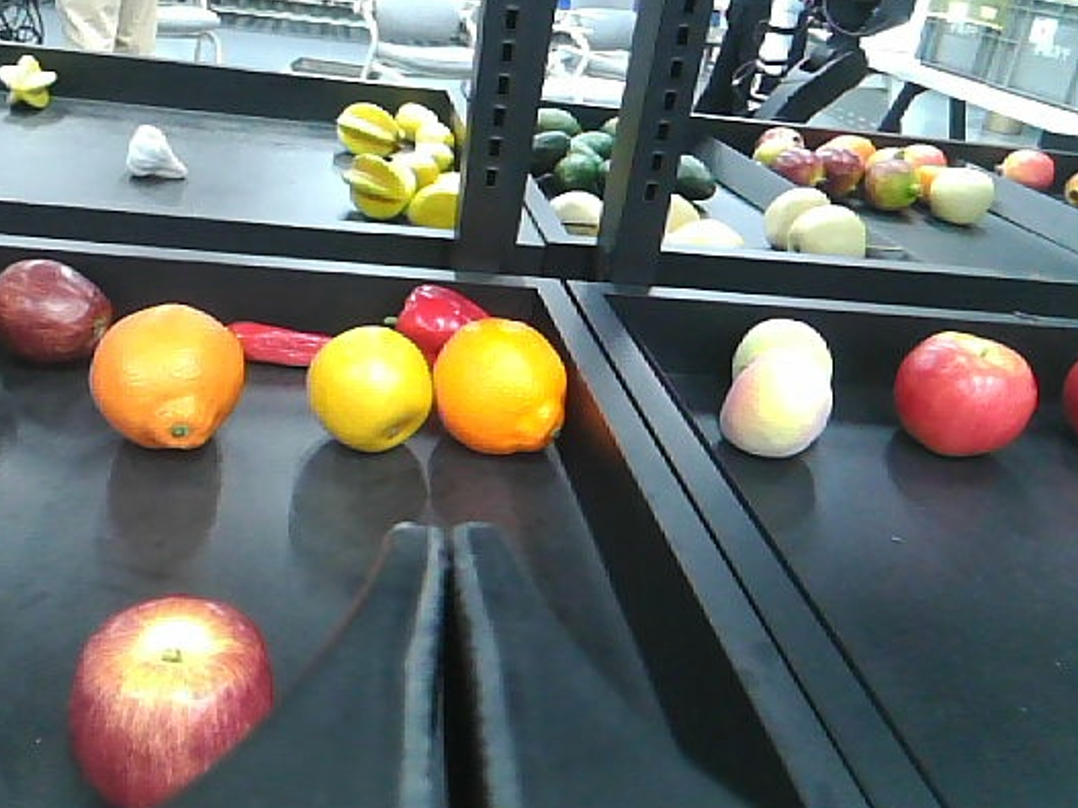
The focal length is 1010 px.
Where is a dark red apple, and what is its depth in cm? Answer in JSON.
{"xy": [52, 313], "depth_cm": 71.9}
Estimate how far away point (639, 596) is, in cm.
54.4
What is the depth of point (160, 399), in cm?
62.3
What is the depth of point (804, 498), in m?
0.710
